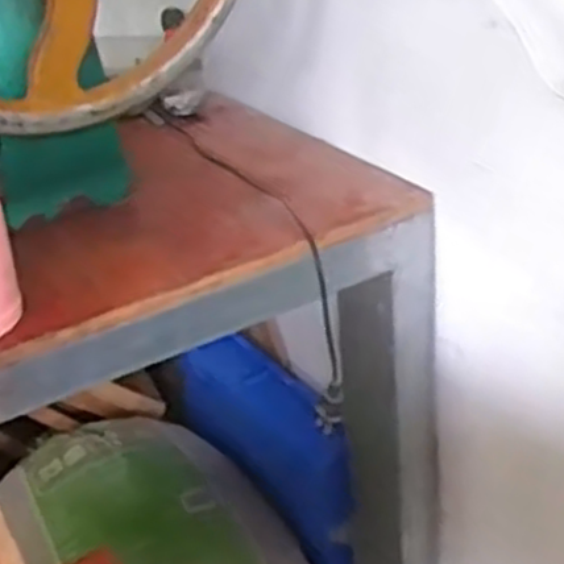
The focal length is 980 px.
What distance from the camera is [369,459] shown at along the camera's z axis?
1.145 meters

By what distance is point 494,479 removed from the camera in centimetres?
107.7

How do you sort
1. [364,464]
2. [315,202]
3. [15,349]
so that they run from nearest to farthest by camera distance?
[15,349] → [315,202] → [364,464]

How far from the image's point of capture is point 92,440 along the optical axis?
1.310 m

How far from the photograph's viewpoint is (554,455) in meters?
1.000

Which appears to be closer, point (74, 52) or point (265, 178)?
point (74, 52)

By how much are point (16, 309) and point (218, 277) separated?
0.543ft

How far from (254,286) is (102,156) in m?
0.197

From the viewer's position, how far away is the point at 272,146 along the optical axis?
3.495 ft

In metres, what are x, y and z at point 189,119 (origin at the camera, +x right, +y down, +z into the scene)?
(-0.114, -0.198, 1.172)

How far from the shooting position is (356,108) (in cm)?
101.3

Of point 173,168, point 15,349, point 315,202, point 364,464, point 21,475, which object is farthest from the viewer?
point 21,475

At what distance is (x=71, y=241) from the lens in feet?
2.951

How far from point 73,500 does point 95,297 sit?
0.527 metres

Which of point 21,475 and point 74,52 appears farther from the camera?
point 21,475

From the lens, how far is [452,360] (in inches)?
40.54

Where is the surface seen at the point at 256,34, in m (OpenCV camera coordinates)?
(-0.030, -0.289, 1.117)

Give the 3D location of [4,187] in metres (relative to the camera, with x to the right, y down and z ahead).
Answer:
(-0.252, -0.085, 0.876)

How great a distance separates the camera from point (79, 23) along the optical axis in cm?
78.6

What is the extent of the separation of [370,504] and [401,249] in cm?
36.8

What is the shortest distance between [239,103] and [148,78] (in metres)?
0.326

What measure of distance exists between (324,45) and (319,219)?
24.7 centimetres

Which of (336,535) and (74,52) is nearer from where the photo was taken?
(74,52)
